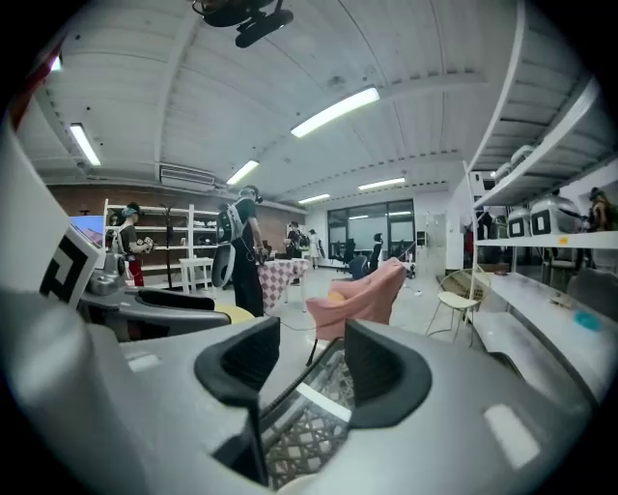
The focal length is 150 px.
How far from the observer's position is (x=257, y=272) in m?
1.479

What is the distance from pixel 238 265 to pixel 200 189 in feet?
10.102

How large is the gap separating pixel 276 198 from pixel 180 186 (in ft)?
9.427

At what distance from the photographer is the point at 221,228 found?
1.403 m

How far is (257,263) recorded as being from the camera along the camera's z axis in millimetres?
1522

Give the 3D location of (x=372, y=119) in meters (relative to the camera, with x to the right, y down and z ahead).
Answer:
(0.911, -1.782, 1.604)

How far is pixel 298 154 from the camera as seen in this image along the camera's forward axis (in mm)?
2602

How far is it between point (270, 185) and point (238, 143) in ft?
6.378

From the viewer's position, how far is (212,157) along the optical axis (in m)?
2.350

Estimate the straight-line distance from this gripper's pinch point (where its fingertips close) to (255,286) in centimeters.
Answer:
149.7

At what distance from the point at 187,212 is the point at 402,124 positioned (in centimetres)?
431.6

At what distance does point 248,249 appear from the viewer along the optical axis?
1.415 metres

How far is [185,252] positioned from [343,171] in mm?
4129

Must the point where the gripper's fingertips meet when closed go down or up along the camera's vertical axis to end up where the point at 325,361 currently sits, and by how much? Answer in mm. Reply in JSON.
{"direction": "down", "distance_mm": 303}

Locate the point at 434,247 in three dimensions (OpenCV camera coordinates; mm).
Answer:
(3511, 127, 3318)

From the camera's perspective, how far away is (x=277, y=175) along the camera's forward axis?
3.458 meters

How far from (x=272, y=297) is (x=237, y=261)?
597 mm

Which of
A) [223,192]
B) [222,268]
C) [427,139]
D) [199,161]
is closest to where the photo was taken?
[222,268]

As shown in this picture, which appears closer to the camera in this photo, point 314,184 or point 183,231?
point 183,231

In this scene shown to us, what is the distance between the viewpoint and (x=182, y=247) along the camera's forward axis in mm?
2453

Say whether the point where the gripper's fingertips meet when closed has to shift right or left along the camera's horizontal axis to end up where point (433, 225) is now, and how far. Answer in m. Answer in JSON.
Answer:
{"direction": "right", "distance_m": 3.523}

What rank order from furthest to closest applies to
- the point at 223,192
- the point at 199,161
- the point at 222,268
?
the point at 223,192 > the point at 199,161 > the point at 222,268

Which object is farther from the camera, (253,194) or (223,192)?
(223,192)

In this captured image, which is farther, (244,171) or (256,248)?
(244,171)

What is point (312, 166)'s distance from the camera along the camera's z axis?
3110 mm

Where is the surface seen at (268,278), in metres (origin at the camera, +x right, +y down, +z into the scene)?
(-0.457, 0.406, 1.598)

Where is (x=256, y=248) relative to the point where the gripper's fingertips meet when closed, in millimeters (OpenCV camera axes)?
(-566, 7, 1419)
